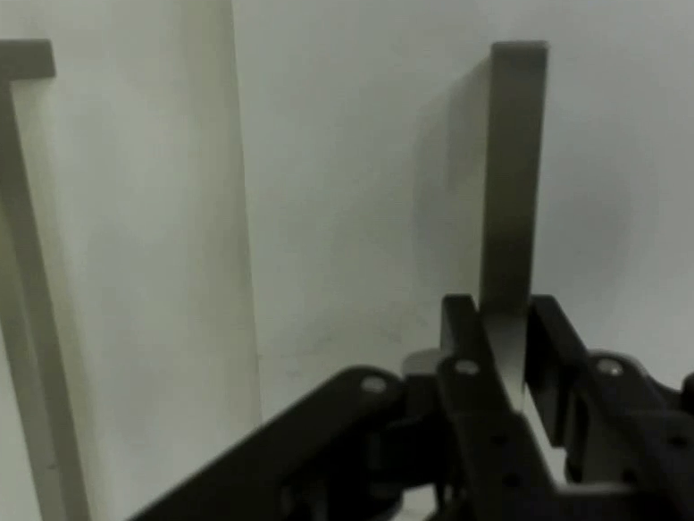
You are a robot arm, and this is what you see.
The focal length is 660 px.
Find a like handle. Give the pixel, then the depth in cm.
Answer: [20, 283], 24 cm
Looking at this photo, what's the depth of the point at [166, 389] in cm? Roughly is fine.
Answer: Along the camera's viewing axis, the point at [166, 389] is 29 cm out.
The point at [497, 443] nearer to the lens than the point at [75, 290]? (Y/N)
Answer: Y.
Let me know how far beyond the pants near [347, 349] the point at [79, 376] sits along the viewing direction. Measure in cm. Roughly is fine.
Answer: No pants in view, so I can't say.
